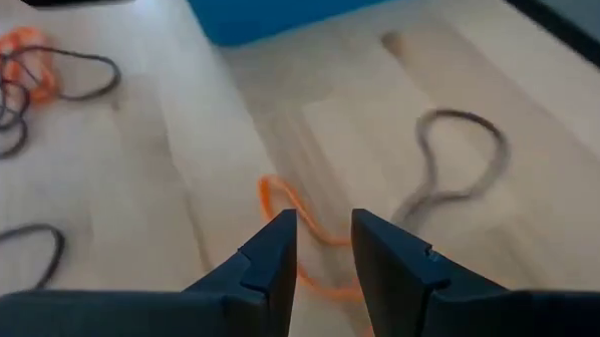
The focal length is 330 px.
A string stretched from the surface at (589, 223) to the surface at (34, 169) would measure 11 inches.
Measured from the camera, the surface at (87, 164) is 7 inches away.
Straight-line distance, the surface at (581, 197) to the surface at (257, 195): 6 inches.
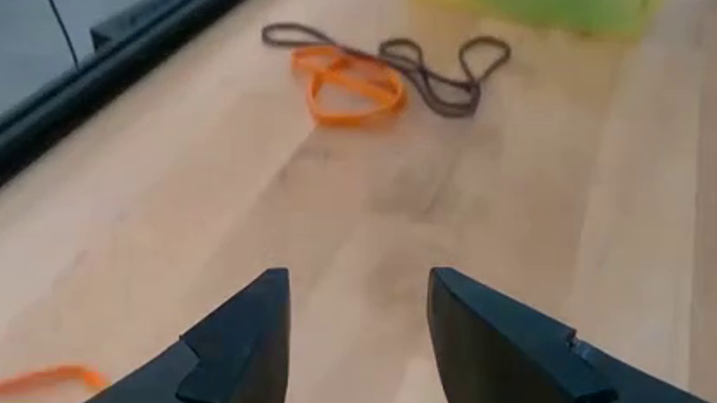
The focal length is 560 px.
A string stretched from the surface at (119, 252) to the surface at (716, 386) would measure 9 inches.
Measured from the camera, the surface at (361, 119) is 12 inches away.
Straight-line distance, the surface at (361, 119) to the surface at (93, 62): 6 inches.
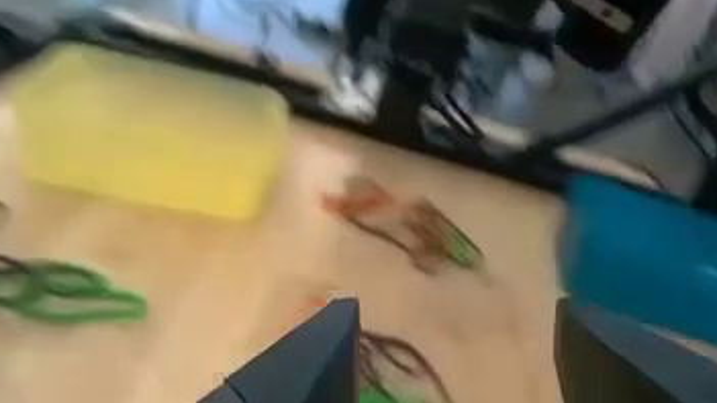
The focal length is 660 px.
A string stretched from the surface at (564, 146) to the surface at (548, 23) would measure 15 inches.
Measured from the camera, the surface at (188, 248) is 19 inches away.
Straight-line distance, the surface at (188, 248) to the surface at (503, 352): 9 inches.
